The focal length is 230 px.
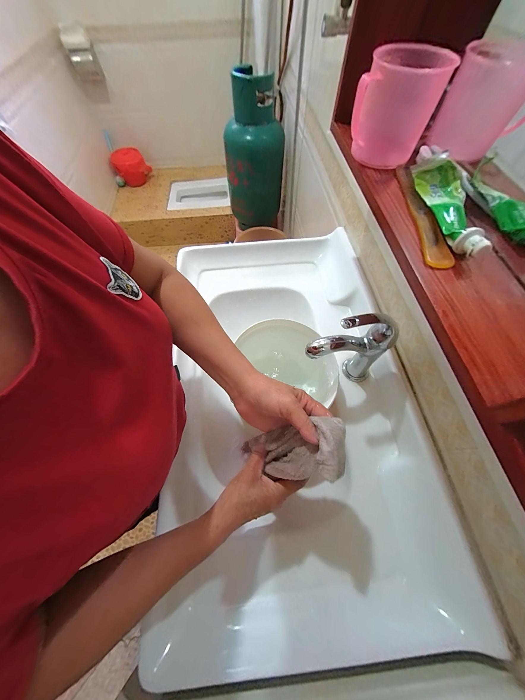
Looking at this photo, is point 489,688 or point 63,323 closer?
point 63,323

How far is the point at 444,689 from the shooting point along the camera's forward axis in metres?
0.281

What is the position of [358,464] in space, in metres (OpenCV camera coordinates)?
(0.190, 0.227, 0.449)

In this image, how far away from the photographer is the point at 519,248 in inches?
9.85

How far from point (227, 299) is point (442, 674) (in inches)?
29.46

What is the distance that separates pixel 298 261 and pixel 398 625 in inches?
28.65

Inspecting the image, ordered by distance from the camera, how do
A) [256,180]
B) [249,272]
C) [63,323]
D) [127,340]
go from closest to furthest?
[63,323]
[127,340]
[249,272]
[256,180]

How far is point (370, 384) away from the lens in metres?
0.498

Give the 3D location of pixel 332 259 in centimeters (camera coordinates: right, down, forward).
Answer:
(19.3, -25.0, 62.5)

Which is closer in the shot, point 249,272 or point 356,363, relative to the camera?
point 356,363

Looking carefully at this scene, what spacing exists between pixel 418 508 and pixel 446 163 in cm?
50.2

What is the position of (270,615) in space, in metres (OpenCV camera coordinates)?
(0.011, 0.385, 0.330)

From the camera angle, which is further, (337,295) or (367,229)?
(337,295)

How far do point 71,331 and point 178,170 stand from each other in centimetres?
242.1

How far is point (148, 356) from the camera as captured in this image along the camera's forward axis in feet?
0.733

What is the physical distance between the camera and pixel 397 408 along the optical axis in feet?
1.474

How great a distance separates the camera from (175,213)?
1737 millimetres

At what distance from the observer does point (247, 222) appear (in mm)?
1451

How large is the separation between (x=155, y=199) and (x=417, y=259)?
214.0 centimetres

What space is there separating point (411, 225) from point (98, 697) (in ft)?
5.349

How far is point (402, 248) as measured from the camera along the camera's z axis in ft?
0.834

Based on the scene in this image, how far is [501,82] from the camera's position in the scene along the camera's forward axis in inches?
10.55

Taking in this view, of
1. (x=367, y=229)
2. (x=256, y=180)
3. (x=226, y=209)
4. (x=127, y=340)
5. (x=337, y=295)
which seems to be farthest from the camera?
(x=226, y=209)
